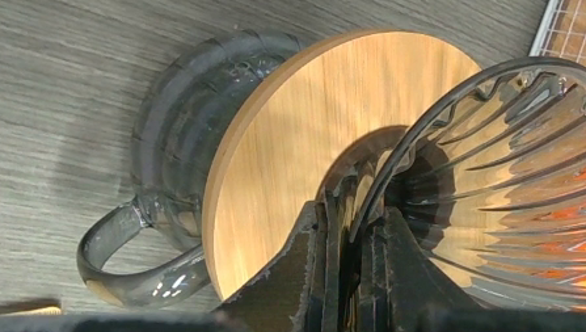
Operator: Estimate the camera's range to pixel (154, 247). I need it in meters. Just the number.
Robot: 0.284
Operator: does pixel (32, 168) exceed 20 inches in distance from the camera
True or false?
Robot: false
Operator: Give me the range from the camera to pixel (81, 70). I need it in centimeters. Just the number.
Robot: 23.9
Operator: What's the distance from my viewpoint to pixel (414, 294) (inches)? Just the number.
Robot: 3.3
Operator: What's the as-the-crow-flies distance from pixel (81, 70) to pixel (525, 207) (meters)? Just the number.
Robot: 0.179
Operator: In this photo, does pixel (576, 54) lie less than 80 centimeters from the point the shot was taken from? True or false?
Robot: true
